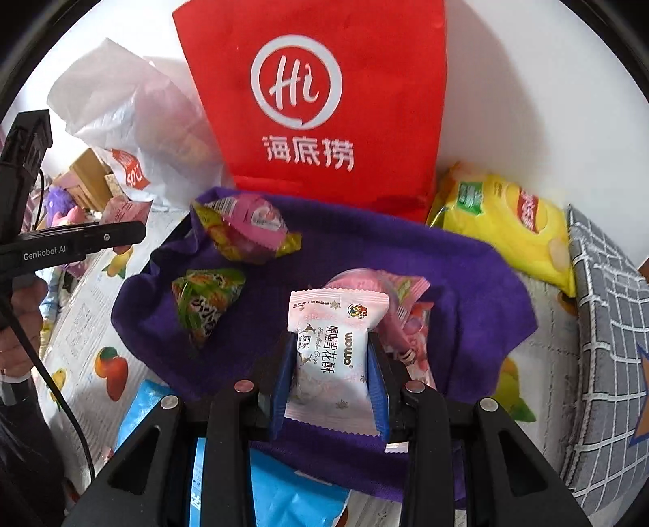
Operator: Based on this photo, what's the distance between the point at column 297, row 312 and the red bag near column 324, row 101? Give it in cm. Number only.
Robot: 15.3
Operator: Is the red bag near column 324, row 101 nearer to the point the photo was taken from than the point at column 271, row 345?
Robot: Yes.
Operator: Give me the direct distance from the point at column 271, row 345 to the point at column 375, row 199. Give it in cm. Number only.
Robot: 15.2
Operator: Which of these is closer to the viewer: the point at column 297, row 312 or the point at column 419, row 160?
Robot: point at column 297, row 312
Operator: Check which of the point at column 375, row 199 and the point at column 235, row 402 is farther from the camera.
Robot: point at column 375, row 199
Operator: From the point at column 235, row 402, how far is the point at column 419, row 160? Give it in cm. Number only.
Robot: 18.5
